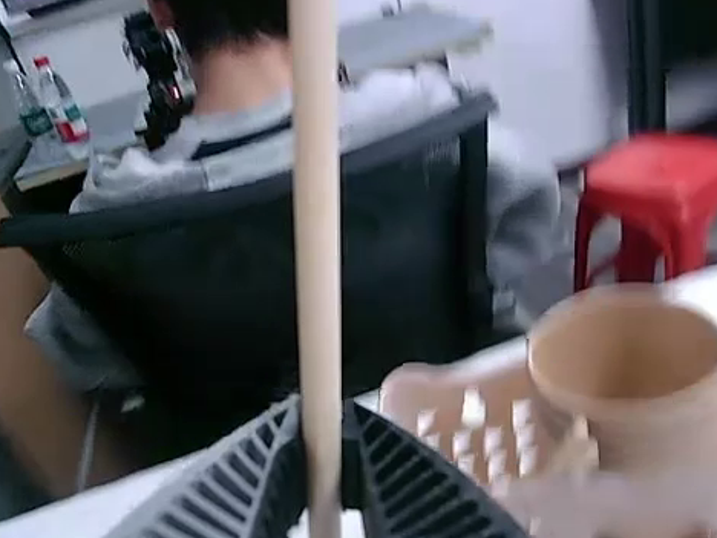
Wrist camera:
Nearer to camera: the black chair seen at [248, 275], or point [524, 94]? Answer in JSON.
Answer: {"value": "black chair seen at [248, 275]"}
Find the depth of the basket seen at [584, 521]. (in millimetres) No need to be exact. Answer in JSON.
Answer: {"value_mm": 273}
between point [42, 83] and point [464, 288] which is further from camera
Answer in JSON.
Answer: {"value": "point [42, 83]"}
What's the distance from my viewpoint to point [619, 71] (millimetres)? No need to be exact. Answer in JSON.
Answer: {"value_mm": 2159}
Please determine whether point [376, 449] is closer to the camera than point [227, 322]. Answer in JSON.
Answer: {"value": true}
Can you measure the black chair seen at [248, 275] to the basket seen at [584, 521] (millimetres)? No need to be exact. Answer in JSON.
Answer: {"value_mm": 444}
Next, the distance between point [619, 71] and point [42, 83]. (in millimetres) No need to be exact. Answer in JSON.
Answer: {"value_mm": 1630}
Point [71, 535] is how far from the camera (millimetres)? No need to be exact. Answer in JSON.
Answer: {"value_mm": 454}
